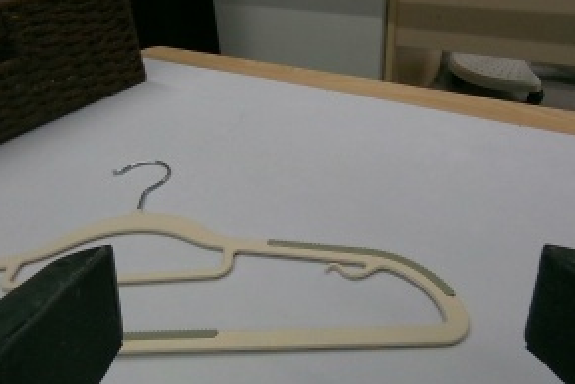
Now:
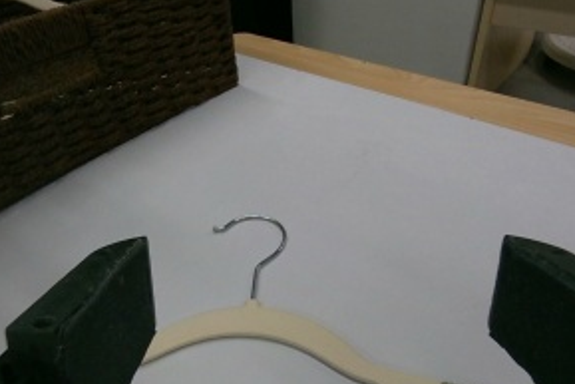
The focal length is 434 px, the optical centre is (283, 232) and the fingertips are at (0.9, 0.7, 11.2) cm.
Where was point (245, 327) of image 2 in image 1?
[131, 225]
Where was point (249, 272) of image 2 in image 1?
[138, 194]
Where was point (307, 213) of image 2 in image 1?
[192, 158]
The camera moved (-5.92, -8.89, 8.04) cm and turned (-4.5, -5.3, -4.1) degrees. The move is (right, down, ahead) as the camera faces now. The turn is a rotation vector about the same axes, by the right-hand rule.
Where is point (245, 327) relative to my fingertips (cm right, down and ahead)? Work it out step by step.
In image 1: (131, 225)
Lens distortion: small
Corrected for the turn = (131, 225) rotated by (4.5, 5.3, 4.1) degrees = (176, 182)
Parallax in y = 182 - 327 = -145 px
Pixels from centre = 182 - 232 = -50 px
Depth = (focal length * move down - pixels from centre * move ahead) / parallax = (434 * (-8.89) - (-50) * 8.04) / (-145) = (-3858.26 - (-402)) / (-145) = -3456.26 / (-145) = 23.8 cm
Right of the camera = (x - centre x) * depth / focal length = (245 - 283) * 23.8 / 434 = -2.1 cm
Down from the camera = (y - centre y) * depth / focal length = (327 - 232) * 23.8 / 434 = 5.2 cm
Offset = (right, down, depth) - fingertips = (-2.1, 5.2, 23.8) - (0.9, 0.7, 11.2) = (-3.0, 4.5, 12.6) cm
If I closed now, would that point be between the fingertips? no
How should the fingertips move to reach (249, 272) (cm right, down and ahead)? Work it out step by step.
In image 1: (138, 194)
Lens distortion: small
Corrected for the turn = (138, 194) rotated by (4.5, 5.3, 4.1) degrees = (184, 152)
Parallax in y = 152 - 272 = -120 px
Pixels from centre = 152 - 232 = -80 px
Depth = (focal length * move down - pixels from centre * move ahead) / parallax = (434 * (-8.89) - (-80) * 8.04) / (-120) = (-3858.26 - (-643.2)) / (-120) = -3215.06 / (-120) = 26.8 cm
Right of the camera = (x - centre x) * depth / focal length = (249 - 283) * 26.8 / 434 = -2.1 cm
Down from the camera = (y - centre y) * depth / focal length = (272 - 232) * 26.8 / 434 = 2.5 cm
Offset = (right, down, depth) - fingertips = (-2.1, 2.5, 26.8) - (0.9, 0.7, 11.2) = (-3.0, 1.8, 15.6) cm
If I closed now, would that point be between the fingertips? no
